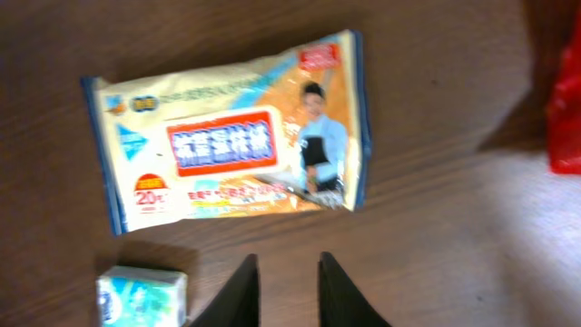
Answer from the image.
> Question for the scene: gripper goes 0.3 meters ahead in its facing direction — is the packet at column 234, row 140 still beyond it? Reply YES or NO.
NO.
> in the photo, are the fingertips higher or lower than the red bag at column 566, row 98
Lower.
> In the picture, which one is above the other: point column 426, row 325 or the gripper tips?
The gripper tips.
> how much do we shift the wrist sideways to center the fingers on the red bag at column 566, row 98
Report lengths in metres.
0.199 to the right
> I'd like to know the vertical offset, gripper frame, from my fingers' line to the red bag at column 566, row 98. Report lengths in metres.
0.022 up
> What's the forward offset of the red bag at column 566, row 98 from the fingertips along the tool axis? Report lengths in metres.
0.140
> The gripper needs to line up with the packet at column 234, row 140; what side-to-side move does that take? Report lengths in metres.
0.043 to the left
